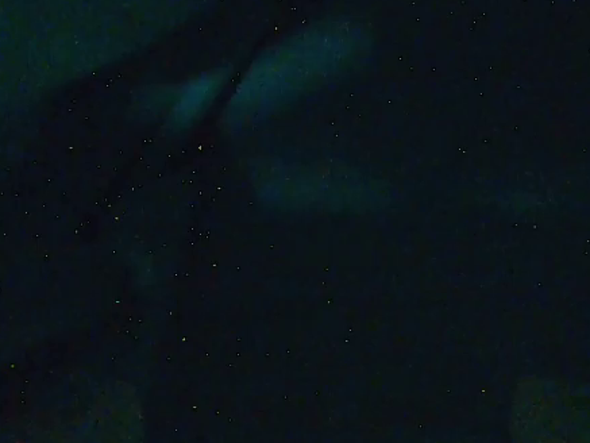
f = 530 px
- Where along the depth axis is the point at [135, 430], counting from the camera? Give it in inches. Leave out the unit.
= 3.6
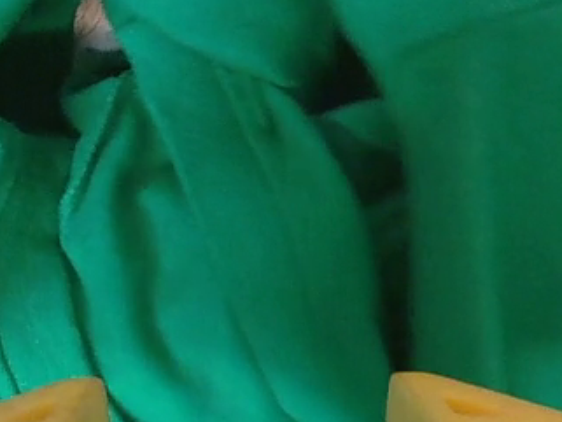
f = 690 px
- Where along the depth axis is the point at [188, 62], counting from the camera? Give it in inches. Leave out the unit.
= 6.0
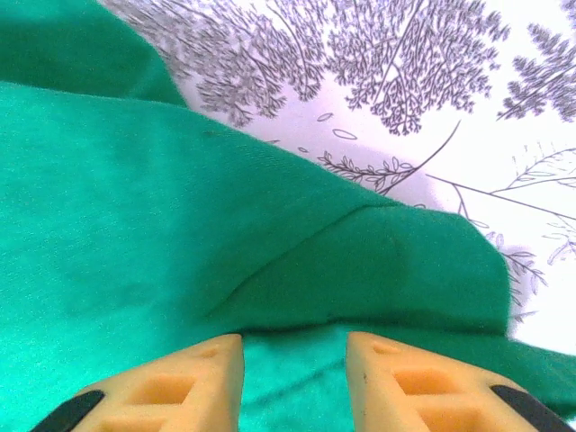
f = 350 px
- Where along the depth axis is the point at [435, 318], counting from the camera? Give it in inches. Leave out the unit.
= 4.7
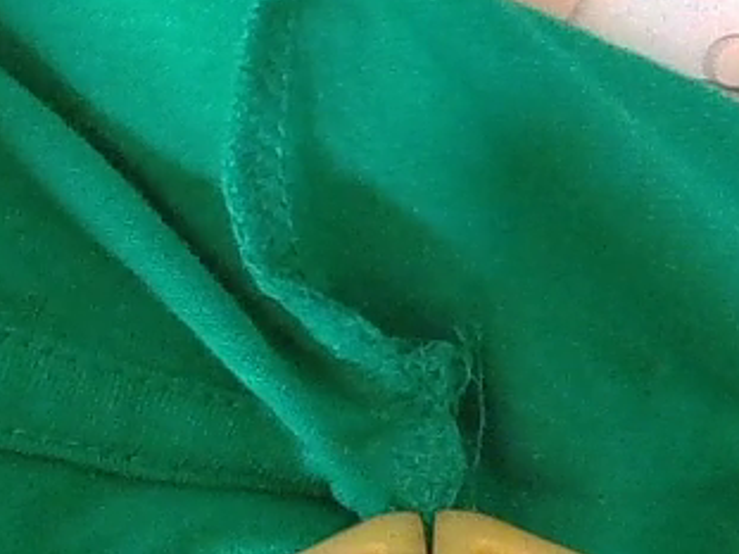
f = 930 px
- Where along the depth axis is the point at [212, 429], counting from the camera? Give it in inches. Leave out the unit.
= 4.2
